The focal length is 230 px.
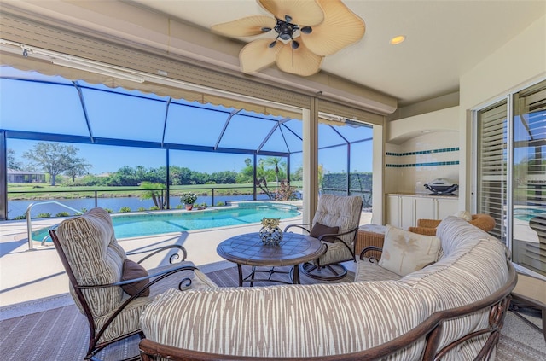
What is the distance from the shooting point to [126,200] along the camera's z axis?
25.8 ft

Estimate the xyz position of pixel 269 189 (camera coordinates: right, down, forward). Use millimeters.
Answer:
(-168, 373, 10227)

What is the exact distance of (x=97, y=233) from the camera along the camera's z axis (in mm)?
1443

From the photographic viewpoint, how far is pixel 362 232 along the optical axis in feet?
11.7

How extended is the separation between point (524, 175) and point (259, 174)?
8.05 m

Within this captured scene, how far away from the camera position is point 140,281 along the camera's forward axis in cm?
154

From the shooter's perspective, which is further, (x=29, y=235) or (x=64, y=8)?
(x=29, y=235)

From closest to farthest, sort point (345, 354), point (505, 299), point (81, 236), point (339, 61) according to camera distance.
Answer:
point (345, 354) → point (505, 299) → point (81, 236) → point (339, 61)

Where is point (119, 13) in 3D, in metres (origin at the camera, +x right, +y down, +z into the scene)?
(-1.46, -1.60, 2.23)

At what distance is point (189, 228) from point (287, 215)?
11.1 feet

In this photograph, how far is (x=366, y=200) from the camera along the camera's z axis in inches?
277

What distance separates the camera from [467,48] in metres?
3.01

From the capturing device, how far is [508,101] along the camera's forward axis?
294 centimetres

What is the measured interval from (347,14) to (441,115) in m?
3.86

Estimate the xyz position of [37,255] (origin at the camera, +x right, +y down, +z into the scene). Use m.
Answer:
(-3.48, 1.11, 3.46)

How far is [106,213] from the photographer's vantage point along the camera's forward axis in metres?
1.93

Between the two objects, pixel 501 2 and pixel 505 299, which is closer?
pixel 505 299

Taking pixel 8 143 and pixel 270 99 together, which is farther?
pixel 8 143

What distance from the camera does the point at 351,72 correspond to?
3764 millimetres

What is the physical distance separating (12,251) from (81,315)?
9.00ft

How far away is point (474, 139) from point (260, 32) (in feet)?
12.4

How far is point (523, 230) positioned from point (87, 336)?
459 cm

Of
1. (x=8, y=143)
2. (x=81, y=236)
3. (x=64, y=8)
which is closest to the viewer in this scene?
(x=81, y=236)
